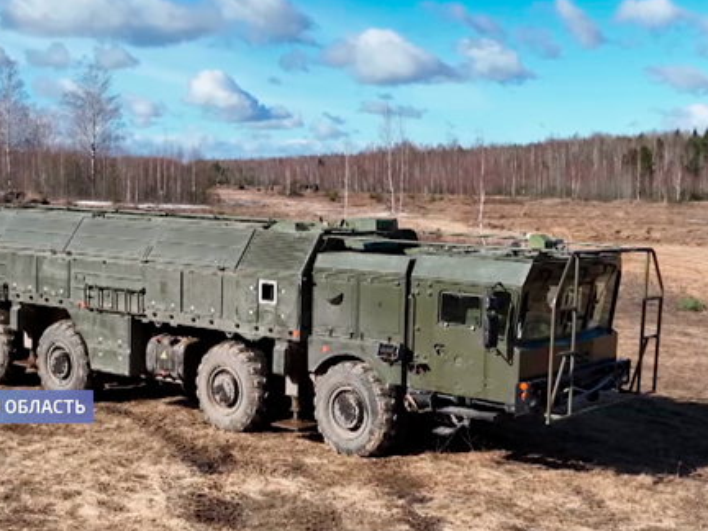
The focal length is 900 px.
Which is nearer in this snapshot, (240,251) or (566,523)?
(566,523)

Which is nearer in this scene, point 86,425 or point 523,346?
point 523,346

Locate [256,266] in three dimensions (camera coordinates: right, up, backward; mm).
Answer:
(-1295, -10, -12042)

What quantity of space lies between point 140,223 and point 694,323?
15.2m

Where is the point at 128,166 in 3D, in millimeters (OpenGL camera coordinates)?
(-16403, 7238, -66234)

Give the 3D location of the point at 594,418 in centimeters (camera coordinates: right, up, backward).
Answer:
(364, -232, -1350)

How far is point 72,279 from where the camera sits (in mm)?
13878

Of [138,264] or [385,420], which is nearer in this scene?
[385,420]

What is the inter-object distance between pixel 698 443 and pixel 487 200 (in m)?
66.4

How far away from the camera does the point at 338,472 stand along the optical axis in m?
10.6

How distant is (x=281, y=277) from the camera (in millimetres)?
11738

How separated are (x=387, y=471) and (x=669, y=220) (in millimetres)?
47076

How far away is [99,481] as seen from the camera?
10204mm

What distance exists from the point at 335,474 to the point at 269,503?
1.18 m

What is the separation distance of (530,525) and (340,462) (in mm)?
2756

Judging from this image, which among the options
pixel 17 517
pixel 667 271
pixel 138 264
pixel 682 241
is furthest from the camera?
pixel 682 241

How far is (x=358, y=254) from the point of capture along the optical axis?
11.5 metres

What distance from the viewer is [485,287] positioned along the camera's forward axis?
10188 mm

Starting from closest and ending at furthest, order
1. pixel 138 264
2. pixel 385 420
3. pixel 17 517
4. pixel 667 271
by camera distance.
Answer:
pixel 17 517 → pixel 385 420 → pixel 138 264 → pixel 667 271

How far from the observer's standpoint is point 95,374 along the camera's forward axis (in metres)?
14.1

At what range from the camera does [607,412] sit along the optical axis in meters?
13.9

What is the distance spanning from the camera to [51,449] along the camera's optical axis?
11.4m

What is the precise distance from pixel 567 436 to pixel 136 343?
6.33 metres
